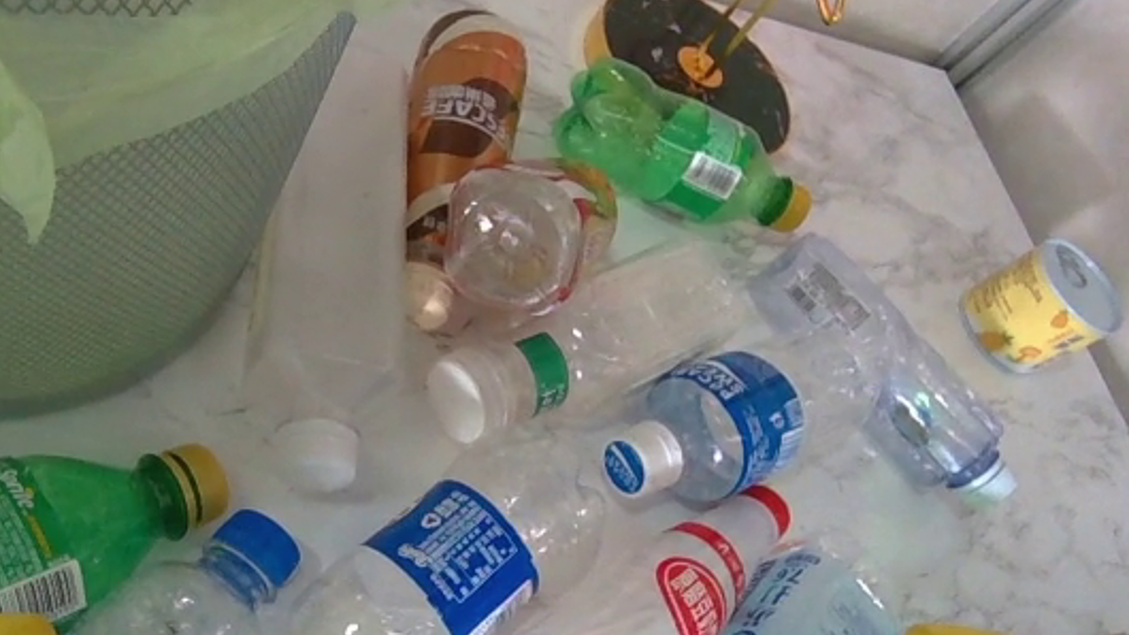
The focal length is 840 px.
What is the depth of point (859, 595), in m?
0.358
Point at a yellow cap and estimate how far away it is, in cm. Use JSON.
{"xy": [194, 489], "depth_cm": 29.1}
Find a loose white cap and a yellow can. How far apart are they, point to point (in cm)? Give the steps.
Loose white cap: at (318, 454), depth ~ 30.5 cm
Yellow can: at (1040, 305), depth ~ 54.5 cm
Gap in the image plane ~ 44.1 cm
Depth gap = 54.5 - 30.5 = 24.0 cm
Distance = sqrt(gap in the image plane**2 + depth gap**2) = sqrt(44.1**2 + 24.0**2) = 50.2 cm
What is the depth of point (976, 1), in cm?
73.5
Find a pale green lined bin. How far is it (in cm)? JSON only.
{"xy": [24, 173], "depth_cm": 16.3}
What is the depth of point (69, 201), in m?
0.197
